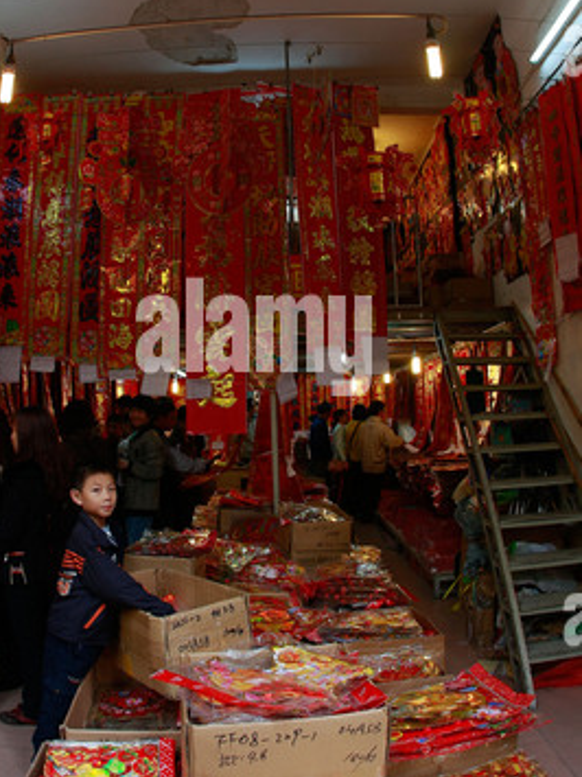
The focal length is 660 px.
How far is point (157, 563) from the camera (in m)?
3.520
